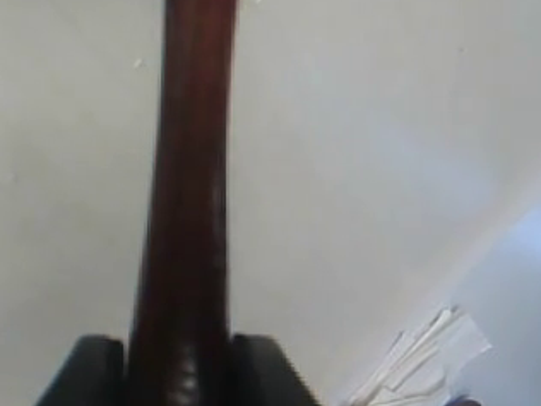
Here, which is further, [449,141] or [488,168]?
[488,168]

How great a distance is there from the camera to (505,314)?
0.691m

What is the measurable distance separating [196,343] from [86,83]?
157 millimetres

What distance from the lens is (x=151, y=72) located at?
26.5 centimetres

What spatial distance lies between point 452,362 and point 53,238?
17.54 inches

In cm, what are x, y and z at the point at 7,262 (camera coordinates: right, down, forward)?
(-8.6, 2.0, 27.0)

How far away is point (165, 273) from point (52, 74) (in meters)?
0.148

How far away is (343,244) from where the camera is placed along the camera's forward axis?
0.431 m

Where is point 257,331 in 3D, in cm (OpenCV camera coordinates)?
(-0.7, 6.4, 42.3)

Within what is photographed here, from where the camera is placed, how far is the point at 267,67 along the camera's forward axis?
30.6 cm

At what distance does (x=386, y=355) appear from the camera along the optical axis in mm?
566

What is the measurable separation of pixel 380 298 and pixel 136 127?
0.269 meters

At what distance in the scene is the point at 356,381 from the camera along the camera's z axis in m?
0.556

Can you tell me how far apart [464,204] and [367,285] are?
0.260 feet

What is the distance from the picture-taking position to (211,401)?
0.360 ft

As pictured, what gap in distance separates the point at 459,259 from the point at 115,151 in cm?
33.2

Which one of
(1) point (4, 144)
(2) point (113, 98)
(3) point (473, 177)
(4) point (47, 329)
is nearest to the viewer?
(1) point (4, 144)

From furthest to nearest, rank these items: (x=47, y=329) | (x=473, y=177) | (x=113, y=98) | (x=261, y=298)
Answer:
(x=473, y=177), (x=261, y=298), (x=47, y=329), (x=113, y=98)

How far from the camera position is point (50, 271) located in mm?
288

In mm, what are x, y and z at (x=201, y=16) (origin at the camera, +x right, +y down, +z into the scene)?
(-8, -22, 99)

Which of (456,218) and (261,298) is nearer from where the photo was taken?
(261,298)

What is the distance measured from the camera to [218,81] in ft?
0.333

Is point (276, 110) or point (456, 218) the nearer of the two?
point (276, 110)
